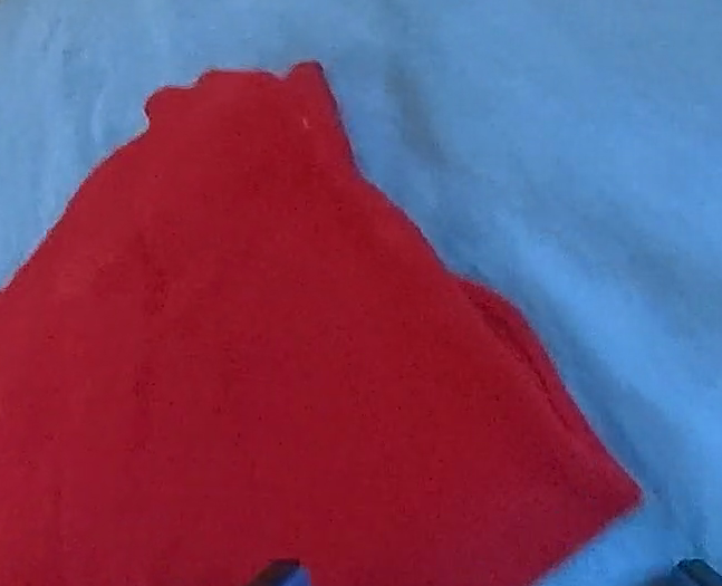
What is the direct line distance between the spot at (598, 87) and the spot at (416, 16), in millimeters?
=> ~93 mm
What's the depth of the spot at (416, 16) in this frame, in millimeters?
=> Looks like 288 mm.
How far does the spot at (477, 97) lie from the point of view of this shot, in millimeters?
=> I'd say 245 mm.
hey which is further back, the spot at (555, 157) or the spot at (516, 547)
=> Farther: the spot at (555, 157)
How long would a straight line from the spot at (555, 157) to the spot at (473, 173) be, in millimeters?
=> About 25 mm.
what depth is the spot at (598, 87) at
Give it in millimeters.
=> Around 219 mm.
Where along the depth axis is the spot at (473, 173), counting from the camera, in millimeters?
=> I'd say 228 mm.
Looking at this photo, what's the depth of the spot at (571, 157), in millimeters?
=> About 211 mm.
